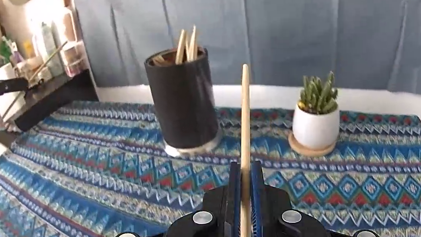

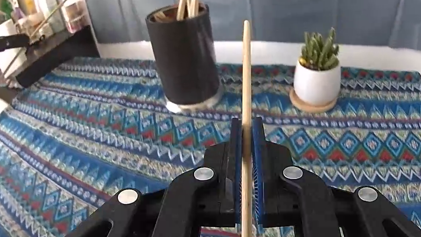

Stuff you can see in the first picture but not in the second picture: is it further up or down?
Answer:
up
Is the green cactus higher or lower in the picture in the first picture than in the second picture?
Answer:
lower
